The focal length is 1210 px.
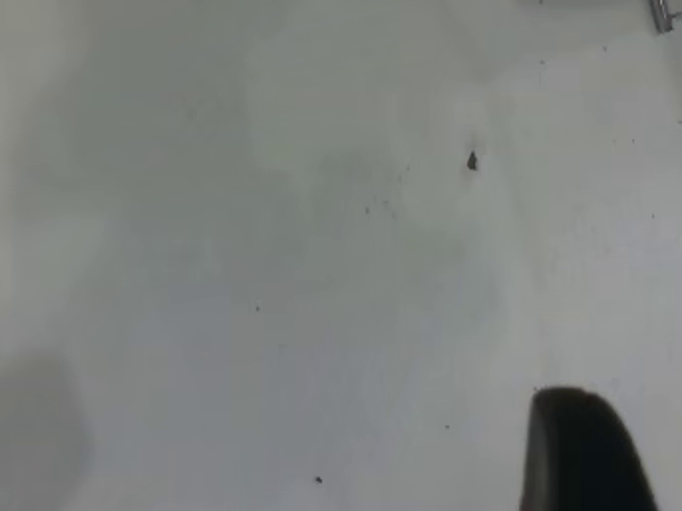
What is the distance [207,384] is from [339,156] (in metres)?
0.061

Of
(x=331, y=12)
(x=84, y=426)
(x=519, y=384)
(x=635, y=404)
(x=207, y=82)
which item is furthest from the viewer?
(x=635, y=404)

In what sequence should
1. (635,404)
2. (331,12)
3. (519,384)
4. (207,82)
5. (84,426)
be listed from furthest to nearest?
(635,404), (519,384), (331,12), (207,82), (84,426)

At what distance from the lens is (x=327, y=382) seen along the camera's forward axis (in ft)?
0.847

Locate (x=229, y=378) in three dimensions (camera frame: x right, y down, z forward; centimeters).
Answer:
(-2.2, 2.4, 23.8)

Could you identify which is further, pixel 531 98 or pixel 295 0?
pixel 531 98

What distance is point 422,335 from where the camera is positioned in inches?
11.11

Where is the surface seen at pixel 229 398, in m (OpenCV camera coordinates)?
(-0.022, 0.028, 0.238)

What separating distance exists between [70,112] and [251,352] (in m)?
0.061

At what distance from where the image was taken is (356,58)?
0.270 meters

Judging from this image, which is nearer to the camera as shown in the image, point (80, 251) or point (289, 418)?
point (80, 251)

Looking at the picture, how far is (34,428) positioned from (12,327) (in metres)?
0.018

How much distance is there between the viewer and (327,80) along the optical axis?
0.861ft

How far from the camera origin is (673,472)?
36.3 centimetres

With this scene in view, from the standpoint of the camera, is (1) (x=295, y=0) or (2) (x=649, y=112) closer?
(1) (x=295, y=0)

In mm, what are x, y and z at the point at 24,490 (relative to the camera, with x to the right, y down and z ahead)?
(-53, 39, 204)

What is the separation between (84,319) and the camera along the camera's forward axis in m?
0.214

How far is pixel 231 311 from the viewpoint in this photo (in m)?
0.239

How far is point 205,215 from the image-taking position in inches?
9.28

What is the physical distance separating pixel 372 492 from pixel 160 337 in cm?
6.8

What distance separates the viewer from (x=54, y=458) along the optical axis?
0.684ft

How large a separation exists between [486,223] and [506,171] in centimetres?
1.6
